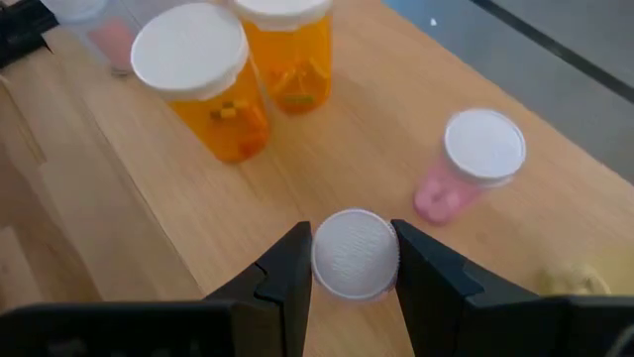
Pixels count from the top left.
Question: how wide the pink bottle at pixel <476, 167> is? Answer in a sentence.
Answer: The width of the pink bottle at pixel <476, 167> is 2.1 cm.

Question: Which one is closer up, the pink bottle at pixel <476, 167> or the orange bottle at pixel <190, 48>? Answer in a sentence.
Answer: Between the orange bottle at pixel <190, 48> and the pink bottle at pixel <476, 167>, the nearer to the camera turns out to be the pink bottle.

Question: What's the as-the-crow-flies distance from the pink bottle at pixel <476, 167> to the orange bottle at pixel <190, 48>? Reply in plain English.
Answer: Straight-line distance, the pink bottle at pixel <476, 167> to the orange bottle at pixel <190, 48>: 11.3 cm.

